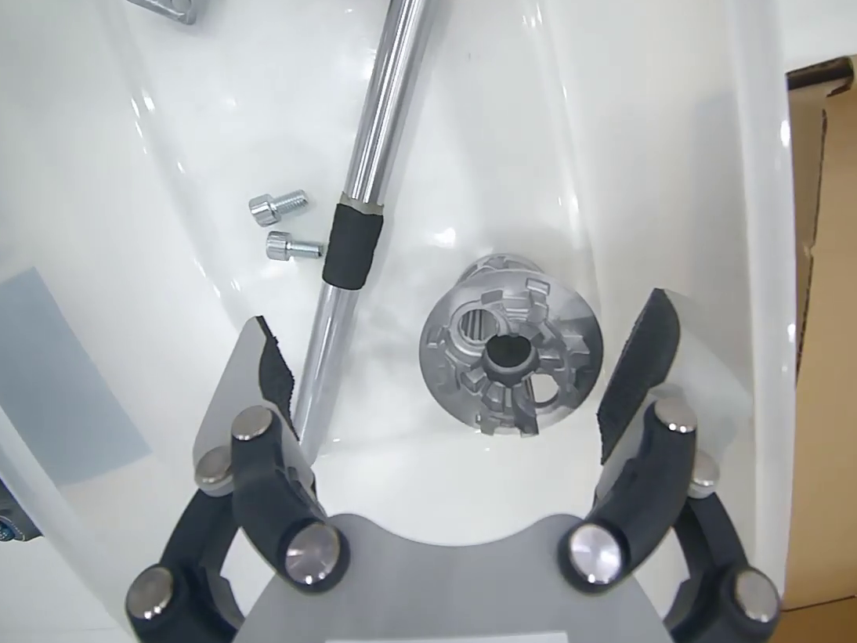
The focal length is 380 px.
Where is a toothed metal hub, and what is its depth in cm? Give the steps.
Location: (509, 346)
Endpoints: (438, 302), (583, 400)
Span in the image = √((583 - 438)² + (400 - 302)²) = 175 px
Real span ≈ 5.5 cm
Depth = focal length × real span / span in the image = 380 × 5.5 / 175 = 11.9 cm
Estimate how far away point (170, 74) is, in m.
0.146
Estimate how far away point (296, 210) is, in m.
0.163
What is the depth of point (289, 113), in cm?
15.1
